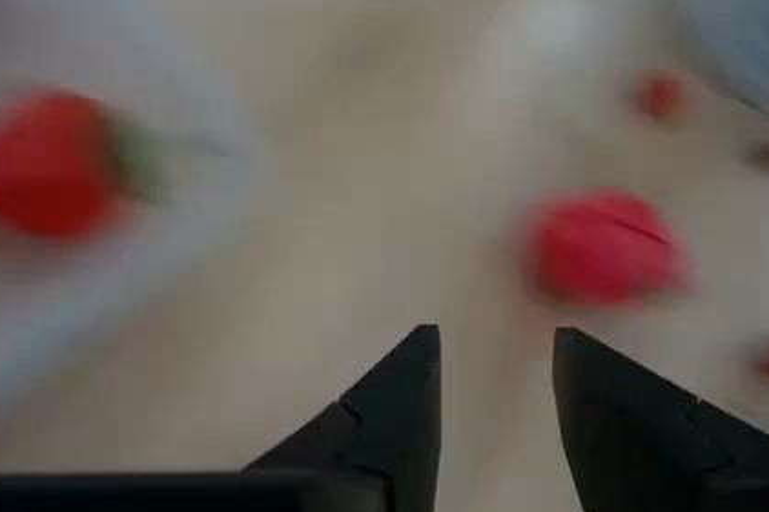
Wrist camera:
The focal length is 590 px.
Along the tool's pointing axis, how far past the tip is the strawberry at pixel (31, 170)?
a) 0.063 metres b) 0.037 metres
b
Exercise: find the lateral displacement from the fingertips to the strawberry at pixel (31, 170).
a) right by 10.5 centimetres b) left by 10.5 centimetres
b
